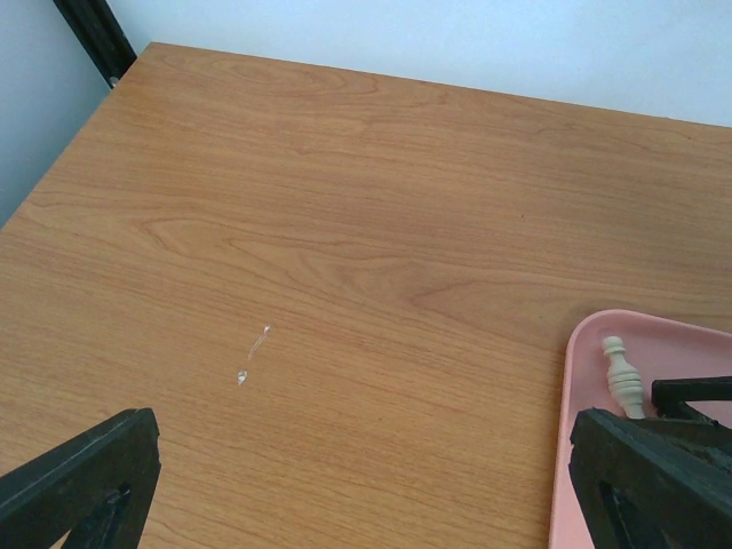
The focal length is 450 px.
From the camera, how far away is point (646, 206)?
0.316 m

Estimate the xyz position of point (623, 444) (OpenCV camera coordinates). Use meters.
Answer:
(0.045, 0.029, 0.076)

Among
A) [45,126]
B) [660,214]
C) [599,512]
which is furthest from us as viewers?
[45,126]

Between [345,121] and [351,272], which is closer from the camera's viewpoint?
[351,272]

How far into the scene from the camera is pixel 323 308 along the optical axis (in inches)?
11.39

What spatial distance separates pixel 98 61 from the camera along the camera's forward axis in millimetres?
440

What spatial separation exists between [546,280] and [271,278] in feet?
0.596

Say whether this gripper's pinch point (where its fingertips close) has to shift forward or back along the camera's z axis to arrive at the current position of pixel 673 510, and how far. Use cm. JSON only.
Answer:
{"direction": "back", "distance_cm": 3.0}

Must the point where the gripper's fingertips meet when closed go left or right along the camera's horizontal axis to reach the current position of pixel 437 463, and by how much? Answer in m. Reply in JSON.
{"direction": "right", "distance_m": 0.040}

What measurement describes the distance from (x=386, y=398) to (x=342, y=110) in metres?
0.243

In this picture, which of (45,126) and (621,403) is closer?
(621,403)

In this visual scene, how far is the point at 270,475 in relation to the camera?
0.243m

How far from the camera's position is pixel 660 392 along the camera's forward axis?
240 mm

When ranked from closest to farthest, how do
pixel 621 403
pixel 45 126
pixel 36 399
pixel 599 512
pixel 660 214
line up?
1. pixel 599 512
2. pixel 621 403
3. pixel 36 399
4. pixel 660 214
5. pixel 45 126

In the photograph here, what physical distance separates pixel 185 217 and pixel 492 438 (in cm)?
25.6

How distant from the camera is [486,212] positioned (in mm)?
320

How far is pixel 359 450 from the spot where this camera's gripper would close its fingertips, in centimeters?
16.4

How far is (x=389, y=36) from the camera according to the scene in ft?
1.196

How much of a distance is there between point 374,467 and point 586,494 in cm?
16.9

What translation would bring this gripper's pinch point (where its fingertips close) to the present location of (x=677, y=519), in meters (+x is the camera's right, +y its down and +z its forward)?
(0.045, 0.001, -0.031)

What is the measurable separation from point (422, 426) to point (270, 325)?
0.112 m

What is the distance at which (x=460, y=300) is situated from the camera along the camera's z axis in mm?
288

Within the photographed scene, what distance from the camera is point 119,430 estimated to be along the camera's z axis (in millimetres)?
81

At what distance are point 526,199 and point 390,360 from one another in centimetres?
15.7

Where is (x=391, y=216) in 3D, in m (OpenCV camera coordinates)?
(0.022, -0.043, 0.321)

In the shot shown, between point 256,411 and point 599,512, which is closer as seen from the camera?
point 599,512

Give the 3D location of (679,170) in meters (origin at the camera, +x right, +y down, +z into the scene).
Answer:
(0.237, -0.079, 0.330)
